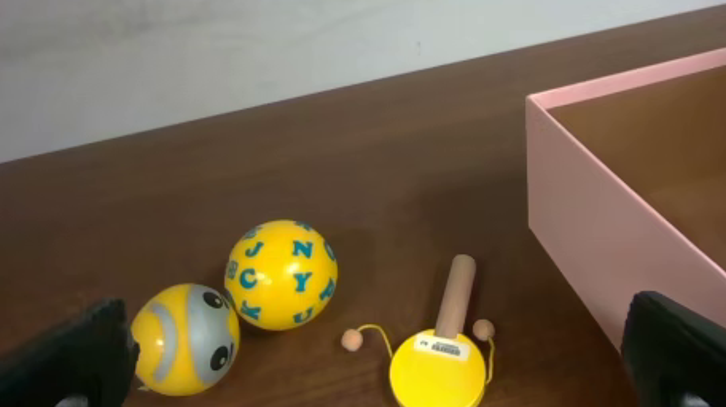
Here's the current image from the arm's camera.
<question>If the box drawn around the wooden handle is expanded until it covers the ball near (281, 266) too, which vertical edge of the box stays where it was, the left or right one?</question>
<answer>Right.</answer>
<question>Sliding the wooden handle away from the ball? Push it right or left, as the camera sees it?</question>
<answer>Right.</answer>
